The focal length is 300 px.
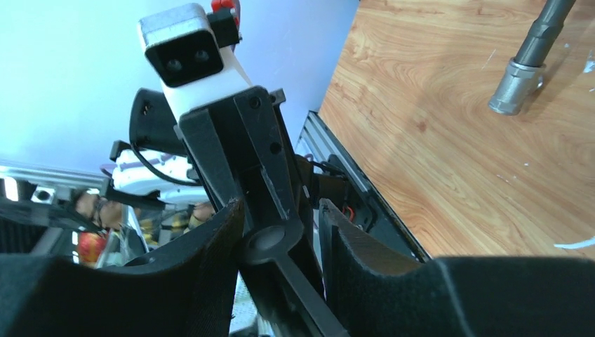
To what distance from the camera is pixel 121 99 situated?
664 mm

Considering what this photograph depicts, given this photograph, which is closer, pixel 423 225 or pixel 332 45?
pixel 423 225

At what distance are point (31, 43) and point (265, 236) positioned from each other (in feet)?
2.365

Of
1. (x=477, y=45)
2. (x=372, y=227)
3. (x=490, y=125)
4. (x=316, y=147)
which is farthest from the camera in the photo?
(x=316, y=147)

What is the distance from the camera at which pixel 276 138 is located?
19.3 centimetres

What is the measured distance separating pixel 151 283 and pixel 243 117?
5.73 inches

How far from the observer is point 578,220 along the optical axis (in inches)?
8.75

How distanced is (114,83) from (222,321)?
68.6cm

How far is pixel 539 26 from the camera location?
0.733ft

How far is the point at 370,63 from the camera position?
21.33 inches

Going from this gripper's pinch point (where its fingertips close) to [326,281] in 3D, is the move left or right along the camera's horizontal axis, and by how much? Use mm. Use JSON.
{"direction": "right", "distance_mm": 19}

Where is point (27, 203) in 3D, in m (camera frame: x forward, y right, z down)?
(0.672, -0.603, 0.082)

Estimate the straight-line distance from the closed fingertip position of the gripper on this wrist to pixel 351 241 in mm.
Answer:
62

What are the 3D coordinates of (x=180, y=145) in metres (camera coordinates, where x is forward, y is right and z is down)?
(0.276, -0.105, -0.019)

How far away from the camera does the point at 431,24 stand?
407 mm

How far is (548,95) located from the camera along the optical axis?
256mm

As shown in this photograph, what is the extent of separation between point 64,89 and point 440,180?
0.735 metres

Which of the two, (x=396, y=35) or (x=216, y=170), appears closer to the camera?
(x=216, y=170)

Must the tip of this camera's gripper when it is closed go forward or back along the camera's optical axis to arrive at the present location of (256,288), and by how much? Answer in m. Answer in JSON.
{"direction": "back", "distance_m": 0.037}

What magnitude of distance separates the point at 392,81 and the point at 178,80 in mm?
365

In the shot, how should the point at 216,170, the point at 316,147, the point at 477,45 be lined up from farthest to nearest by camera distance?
the point at 316,147, the point at 477,45, the point at 216,170

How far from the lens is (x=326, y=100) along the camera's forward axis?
0.698 m

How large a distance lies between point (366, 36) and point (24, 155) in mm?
796

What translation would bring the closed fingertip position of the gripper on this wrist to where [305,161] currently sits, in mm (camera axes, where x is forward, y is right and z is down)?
(328, 23, -27)

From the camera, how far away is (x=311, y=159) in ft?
2.318

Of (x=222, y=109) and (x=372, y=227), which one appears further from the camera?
(x=372, y=227)

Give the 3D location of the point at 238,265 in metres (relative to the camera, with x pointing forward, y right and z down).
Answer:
(0.115, -0.022, 0.038)
